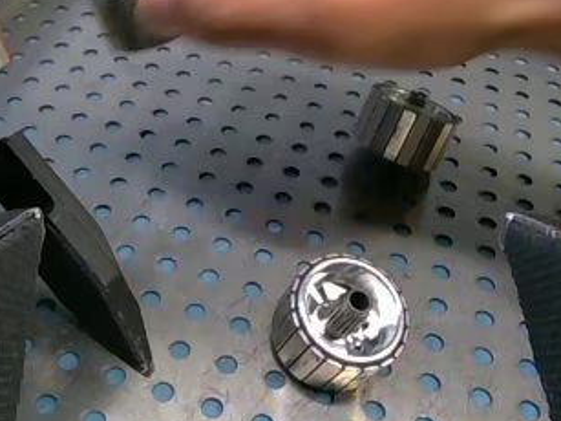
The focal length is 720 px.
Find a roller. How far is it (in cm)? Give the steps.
Pixel: (338, 321)
Opposite edges: (287, 376), (387, 276)
Span in pixels = sqrt((387 - 287)**2 + (376 - 276)**2) = 141 px
Real span ~ 4.2 cm
Distance = focal length * real span / span in pixels = 720 * 4.2 / 141 = 21.4 cm
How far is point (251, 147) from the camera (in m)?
0.293
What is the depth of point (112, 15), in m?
0.198
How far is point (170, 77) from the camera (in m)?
0.323
